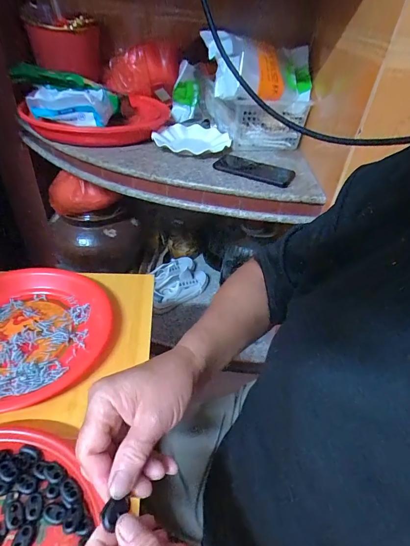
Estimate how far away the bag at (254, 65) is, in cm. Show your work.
Edges: (208, 58), (309, 68)
True size ~ 22.8 cm
Size in the image = sqrt((309 - 208)**2 + (68 - 58)**2) = 101 px
Focal length ~ 330 px
Distance = focal length * true size / size in the image = 330 * 22.8 / 101 = 74.5 cm
